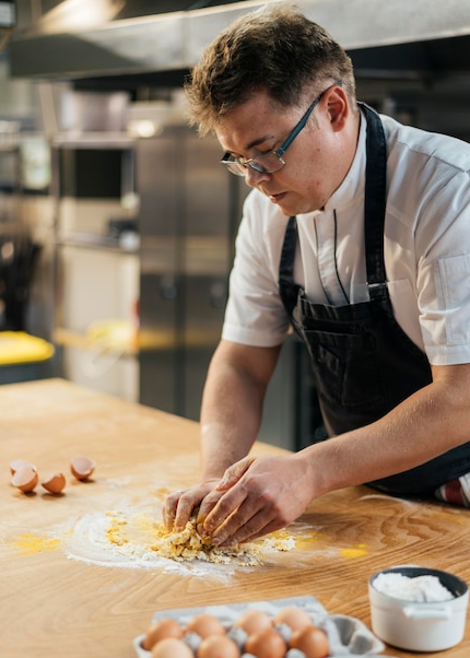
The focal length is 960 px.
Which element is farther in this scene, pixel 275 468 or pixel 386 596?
pixel 275 468

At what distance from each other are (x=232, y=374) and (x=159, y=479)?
30 centimetres

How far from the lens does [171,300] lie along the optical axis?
4.42 metres

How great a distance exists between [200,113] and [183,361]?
8.88 ft

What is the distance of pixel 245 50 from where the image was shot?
1.70m

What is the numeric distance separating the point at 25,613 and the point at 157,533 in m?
0.38

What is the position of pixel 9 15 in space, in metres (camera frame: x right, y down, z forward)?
(-0.59, -0.82, 2.52)

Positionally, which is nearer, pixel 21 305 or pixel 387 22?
pixel 387 22

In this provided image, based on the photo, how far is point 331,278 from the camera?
2026mm

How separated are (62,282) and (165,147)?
1.55 m

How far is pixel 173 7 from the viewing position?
2.25 m

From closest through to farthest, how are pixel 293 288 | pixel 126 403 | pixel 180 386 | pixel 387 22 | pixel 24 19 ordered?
pixel 387 22, pixel 293 288, pixel 126 403, pixel 180 386, pixel 24 19

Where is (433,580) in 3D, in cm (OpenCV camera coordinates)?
(28, 35, 133)

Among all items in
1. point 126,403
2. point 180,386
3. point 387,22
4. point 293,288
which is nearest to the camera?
point 387,22

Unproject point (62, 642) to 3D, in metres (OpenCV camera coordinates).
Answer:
(-0.24, 0.44, 1.33)

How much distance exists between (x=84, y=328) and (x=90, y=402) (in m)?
2.97

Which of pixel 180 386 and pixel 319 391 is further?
pixel 180 386

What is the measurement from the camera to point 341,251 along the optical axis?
2.00 meters

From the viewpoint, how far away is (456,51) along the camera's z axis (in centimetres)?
275

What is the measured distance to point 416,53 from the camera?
9.31 ft

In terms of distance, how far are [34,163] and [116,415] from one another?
3.43 meters

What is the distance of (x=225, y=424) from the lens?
6.94 ft

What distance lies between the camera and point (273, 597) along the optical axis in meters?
1.48
